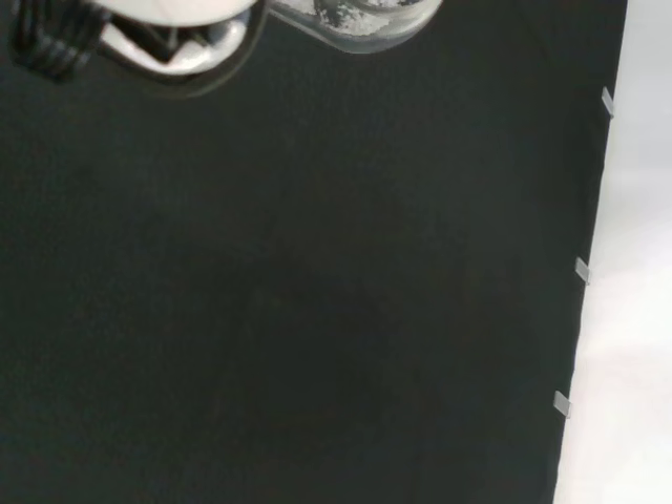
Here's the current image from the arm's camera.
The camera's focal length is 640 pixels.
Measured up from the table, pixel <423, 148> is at 0.0 cm.
